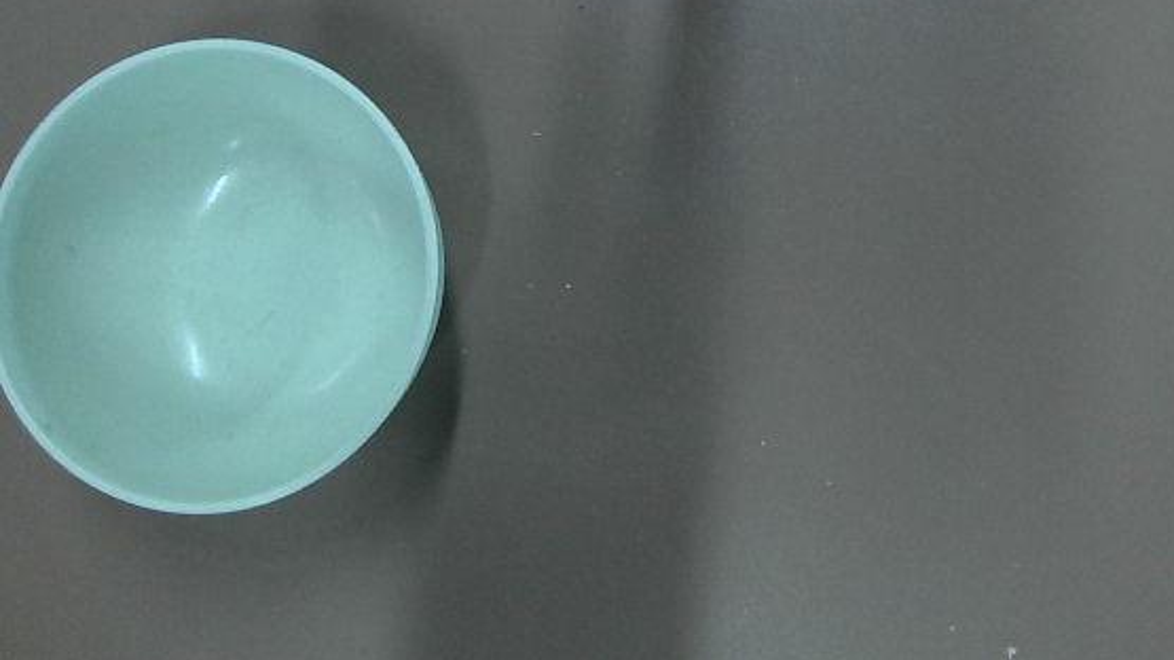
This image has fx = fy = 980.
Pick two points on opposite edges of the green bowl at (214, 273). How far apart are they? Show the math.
True size ≈ 14.0 cm
Edges: (222, 41), (222, 512)
Apparent size = 512 - 41 = 471 px
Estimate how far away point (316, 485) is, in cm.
33.1
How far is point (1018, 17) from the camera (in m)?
0.330
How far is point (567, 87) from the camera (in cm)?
33.7
